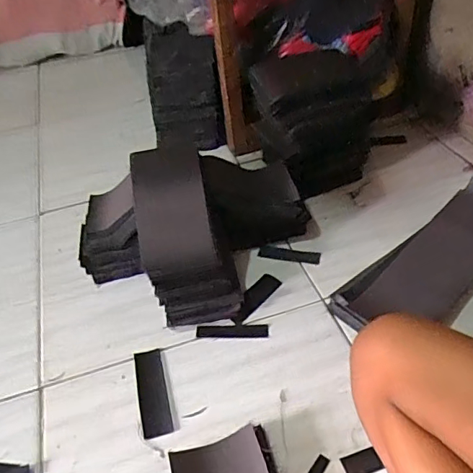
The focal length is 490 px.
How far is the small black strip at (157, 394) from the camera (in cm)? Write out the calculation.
Edges: (149, 350), (161, 436)
Actual span ≈ 10.9 cm
Span in the image = √((161 − 149)² + (436 − 350)²) = 87 px
Depth = focal length × actual span ÷ span in the image = 490 × 10.9 ÷ 87 = 61.4 cm
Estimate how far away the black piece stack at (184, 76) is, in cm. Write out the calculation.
Edges: (181, 23), (198, 149)
Actual span ≈ 25.3 cm
Span in the image = √((198 − 181)² + (149 − 23)²) = 127 px
Depth = focal length × actual span ÷ span in the image = 490 × 25.3 ÷ 127 = 97.6 cm
